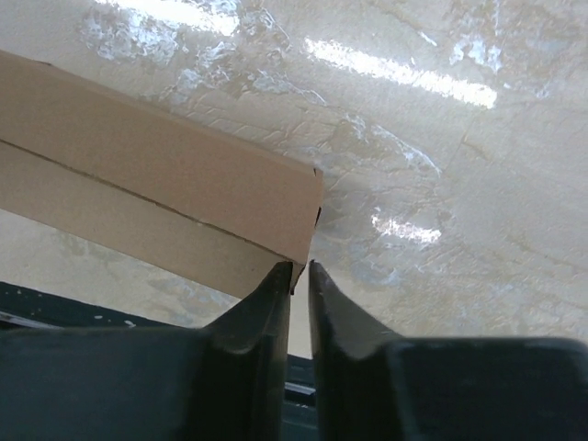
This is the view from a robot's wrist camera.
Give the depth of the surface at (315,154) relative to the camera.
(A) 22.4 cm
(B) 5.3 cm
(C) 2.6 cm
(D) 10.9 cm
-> (A)
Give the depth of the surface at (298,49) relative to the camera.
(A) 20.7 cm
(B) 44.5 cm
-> (A)
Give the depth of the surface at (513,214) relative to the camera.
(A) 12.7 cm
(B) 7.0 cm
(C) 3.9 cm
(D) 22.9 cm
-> (D)
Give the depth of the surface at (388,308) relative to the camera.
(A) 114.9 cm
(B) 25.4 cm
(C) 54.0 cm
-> (B)
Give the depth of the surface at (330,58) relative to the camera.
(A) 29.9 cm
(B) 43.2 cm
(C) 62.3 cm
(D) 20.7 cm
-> (D)
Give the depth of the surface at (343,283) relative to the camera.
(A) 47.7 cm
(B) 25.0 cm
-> (B)
